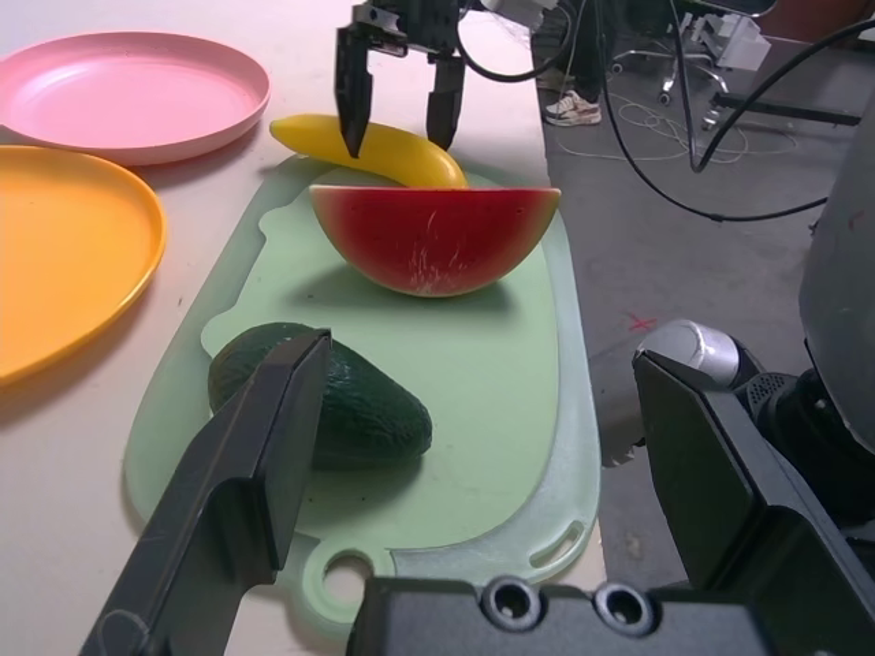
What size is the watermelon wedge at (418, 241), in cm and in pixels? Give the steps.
True size ≈ 11.5 cm
Edges: (330, 240), (537, 243)
Size in pixels = sqrt((537 - 330)^2 + (243 - 240)^2) = 207 px
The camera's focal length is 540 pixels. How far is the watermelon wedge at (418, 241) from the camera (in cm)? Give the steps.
Depth = focal length * true size / size in pixels = 540 * 11.5 / 207 = 30.0 cm
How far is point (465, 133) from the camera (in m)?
0.469
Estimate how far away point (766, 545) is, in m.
0.080
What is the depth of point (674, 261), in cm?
180.4
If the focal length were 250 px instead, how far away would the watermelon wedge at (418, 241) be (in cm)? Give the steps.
Depth = focal length * true size / size in pixels = 250 * 11.5 / 207 = 13.9 cm
